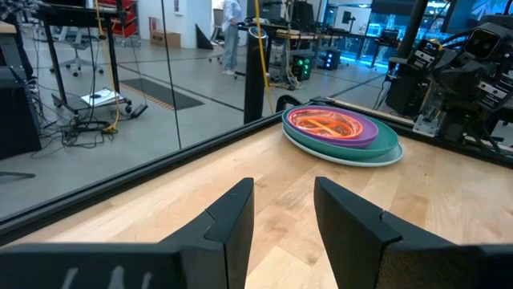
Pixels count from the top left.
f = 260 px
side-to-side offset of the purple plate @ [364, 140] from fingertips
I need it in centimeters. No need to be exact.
19 right

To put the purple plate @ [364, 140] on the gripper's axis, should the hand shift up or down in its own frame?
down

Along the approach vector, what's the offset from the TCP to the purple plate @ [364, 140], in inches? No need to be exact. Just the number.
15

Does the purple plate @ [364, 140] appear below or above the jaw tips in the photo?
above

